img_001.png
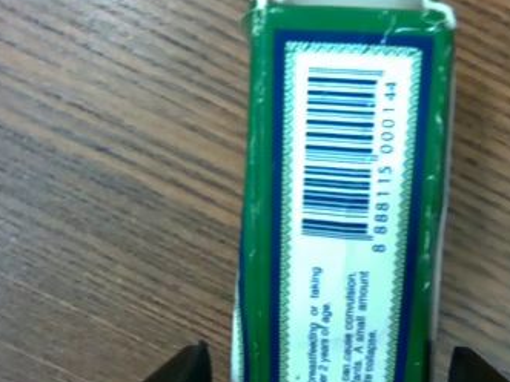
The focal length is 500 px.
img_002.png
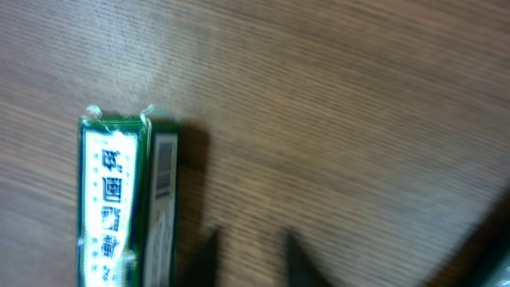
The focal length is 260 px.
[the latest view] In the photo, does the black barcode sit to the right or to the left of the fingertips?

Left.

